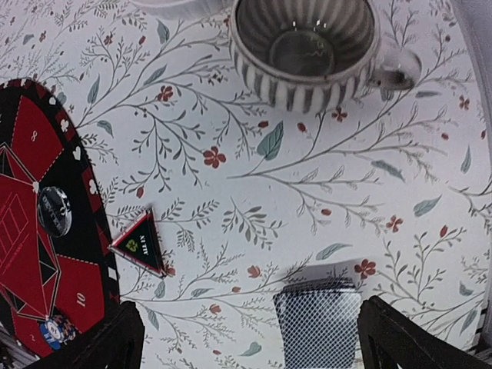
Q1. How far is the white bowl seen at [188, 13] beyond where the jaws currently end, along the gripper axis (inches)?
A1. 5.5

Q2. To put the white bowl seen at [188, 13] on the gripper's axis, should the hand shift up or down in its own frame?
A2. up

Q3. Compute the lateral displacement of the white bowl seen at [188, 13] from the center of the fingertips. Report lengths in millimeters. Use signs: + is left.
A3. +44

